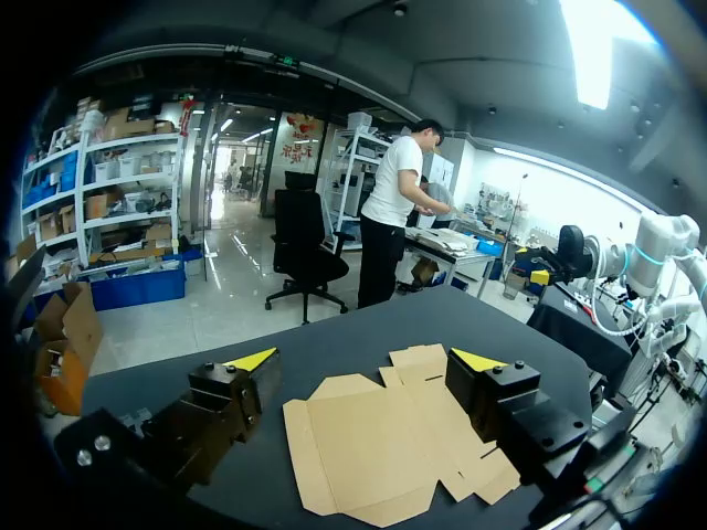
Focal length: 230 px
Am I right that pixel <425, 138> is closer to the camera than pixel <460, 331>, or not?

no

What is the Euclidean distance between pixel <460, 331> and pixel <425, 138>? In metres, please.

around 1.25 m

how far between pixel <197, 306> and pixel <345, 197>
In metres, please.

around 2.11 m

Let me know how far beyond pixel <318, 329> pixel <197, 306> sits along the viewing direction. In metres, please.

around 1.01 m

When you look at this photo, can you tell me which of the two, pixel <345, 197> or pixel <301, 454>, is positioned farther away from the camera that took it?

pixel <345, 197>

